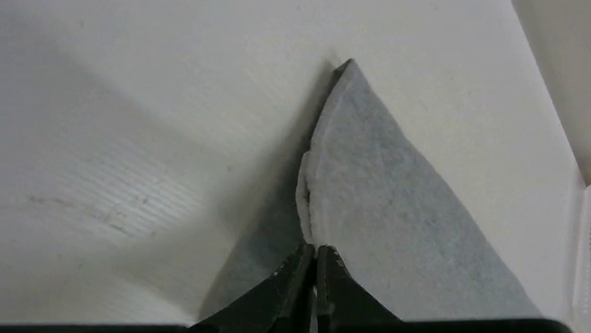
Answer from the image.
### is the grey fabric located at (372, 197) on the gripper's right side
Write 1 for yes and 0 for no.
1

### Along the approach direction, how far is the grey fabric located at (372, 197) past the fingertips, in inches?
4.1

